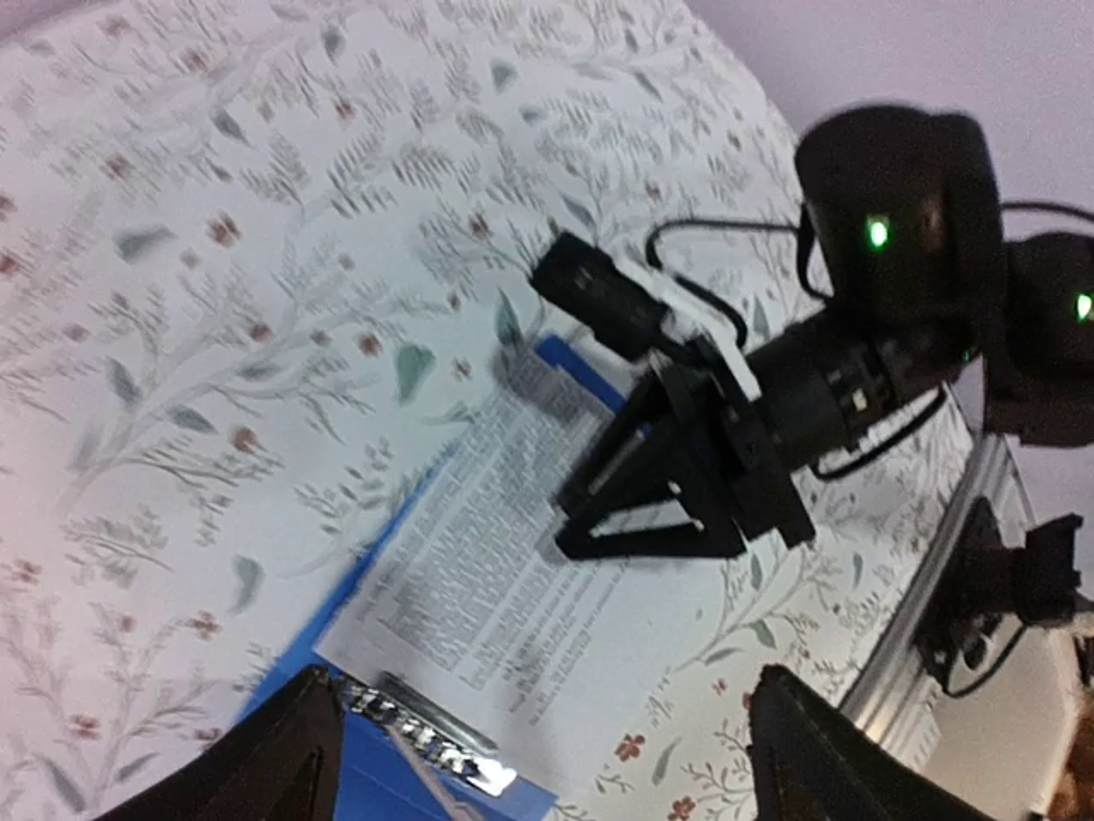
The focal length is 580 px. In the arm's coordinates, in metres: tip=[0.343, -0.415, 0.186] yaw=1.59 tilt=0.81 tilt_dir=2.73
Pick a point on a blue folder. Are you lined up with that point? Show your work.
Blue folder: pixel (378, 785)
Spot straight below the gripper: (389, 617)
Offset right in the picture ≈ -0.008 m
Offset up in the picture ≈ -0.080 m
Picture right, in the arm's axes = (cos(yaw), sin(yaw)) = (cos(1.59), sin(1.59)) = (-0.019, 1.000)
Picture up, in the arm's axes = (-sin(yaw), cos(yaw)) = (-1.000, -0.019)
Move = offset right * picture right + offset up * picture up = -0.008 * (-0.019, 1.000) + (-0.080) * (-1.000, -0.019) = (0.080, -0.006) m
Goal = tip + move = (0.343, -0.415) + (0.080, -0.006) = (0.423, -0.421) m
Distance to move = sqrt(0.080^2 + (-0.006)^2) = 0.080 m
Lined up (within 0.02 m)? 0.080 >= 0.02, so no
